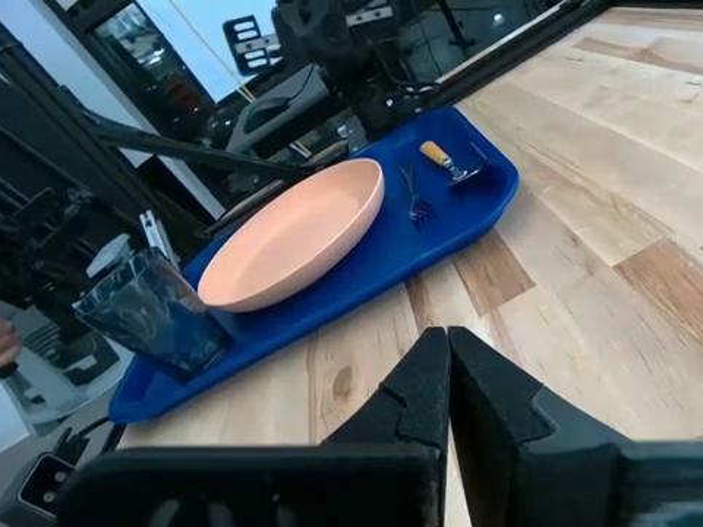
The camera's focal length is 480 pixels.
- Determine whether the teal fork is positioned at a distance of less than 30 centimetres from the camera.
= no
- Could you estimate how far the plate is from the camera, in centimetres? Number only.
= 60.7
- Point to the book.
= book not found
